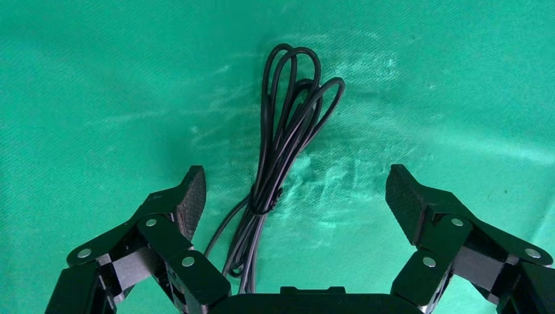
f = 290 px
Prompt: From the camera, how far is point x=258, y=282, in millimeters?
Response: Approximately 192 millimeters.

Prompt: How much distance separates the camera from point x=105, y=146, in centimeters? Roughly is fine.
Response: Approximately 15 centimeters.

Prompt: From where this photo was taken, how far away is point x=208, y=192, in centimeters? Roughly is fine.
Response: Approximately 17 centimeters.

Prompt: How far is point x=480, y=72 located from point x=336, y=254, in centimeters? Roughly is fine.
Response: Approximately 14 centimeters.

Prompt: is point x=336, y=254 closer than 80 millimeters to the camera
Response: No.

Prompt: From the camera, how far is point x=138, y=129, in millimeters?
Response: Approximately 151 millimeters.

